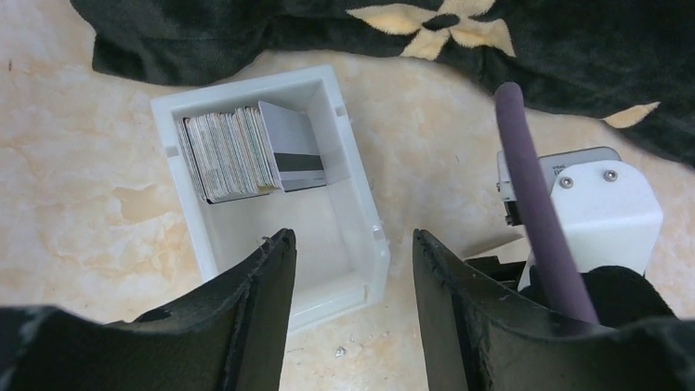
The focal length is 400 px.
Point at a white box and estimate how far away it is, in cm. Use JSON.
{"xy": [331, 216], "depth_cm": 34.7}
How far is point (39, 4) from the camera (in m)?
0.300
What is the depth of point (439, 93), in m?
0.388
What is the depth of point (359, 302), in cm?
30.9
